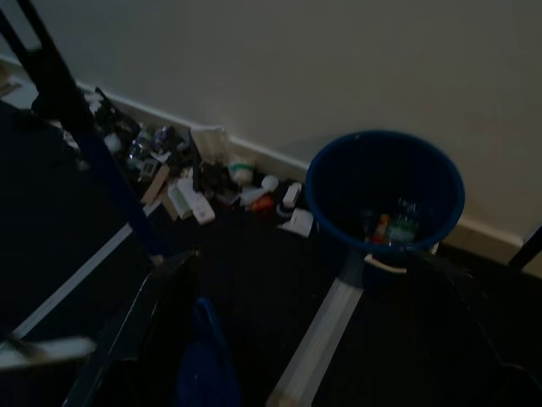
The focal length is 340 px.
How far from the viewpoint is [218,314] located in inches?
27.94

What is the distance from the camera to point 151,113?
1.033 metres

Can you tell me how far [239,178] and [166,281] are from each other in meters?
0.798

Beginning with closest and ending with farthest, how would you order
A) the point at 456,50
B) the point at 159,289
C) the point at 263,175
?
the point at 159,289
the point at 456,50
the point at 263,175

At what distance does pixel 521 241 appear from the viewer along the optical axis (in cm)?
65.7

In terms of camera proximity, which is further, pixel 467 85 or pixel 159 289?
pixel 467 85

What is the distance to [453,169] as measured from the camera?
551mm

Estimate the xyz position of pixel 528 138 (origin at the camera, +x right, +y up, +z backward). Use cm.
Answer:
(40.2, 9.6, -52.9)

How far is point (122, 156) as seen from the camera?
988mm

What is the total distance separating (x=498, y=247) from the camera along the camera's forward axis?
68.9cm

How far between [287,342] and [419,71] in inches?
21.18

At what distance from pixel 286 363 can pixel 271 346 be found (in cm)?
4.2

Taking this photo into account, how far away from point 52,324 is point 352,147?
71.7 centimetres

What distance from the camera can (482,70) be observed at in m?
0.497

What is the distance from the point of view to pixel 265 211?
853 mm

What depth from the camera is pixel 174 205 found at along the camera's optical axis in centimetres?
87.4

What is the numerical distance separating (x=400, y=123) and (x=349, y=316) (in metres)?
0.386

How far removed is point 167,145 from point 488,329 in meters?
0.989

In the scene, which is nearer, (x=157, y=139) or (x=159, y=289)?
(x=159, y=289)

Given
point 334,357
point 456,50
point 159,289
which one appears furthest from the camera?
point 334,357

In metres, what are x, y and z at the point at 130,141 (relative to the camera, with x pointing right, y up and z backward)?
(-0.409, 0.175, -1.010)

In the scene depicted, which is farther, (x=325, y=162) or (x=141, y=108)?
(x=141, y=108)

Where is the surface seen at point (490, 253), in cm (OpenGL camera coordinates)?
(46.0, -10.9, -70.9)
